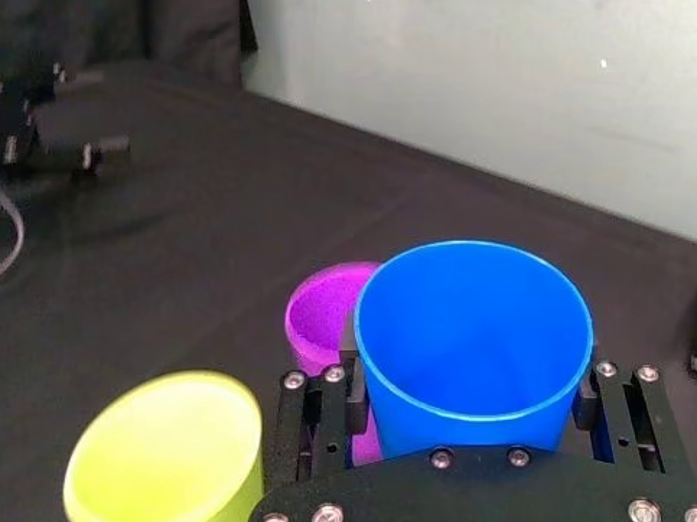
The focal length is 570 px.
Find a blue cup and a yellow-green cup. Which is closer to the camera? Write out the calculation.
Blue cup: pixel (475, 330), depth ≈ 18.9 cm
Yellow-green cup: pixel (165, 470), depth ≈ 21.4 cm
Depths: 18.9 < 21.4
Closer: blue cup
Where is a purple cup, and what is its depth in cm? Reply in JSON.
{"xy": [322, 304], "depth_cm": 27.9}
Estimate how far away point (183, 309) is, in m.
0.380
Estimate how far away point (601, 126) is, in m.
0.745
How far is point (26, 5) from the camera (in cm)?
72.5
